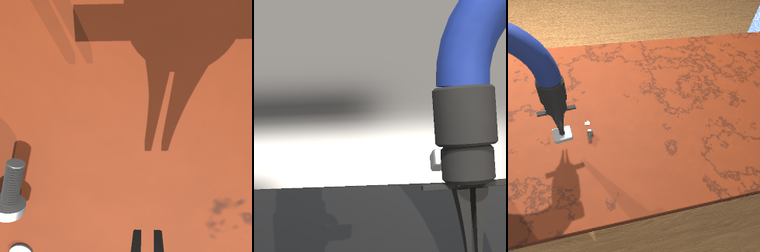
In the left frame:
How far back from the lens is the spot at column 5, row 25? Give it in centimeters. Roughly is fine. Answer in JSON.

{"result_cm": 17}

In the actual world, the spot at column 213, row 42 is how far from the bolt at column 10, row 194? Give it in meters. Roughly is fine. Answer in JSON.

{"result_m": 0.16}

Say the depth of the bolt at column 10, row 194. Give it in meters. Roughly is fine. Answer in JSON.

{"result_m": 0.19}

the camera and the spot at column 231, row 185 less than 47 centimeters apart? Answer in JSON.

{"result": true}

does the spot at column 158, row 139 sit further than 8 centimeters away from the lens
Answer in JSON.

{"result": true}

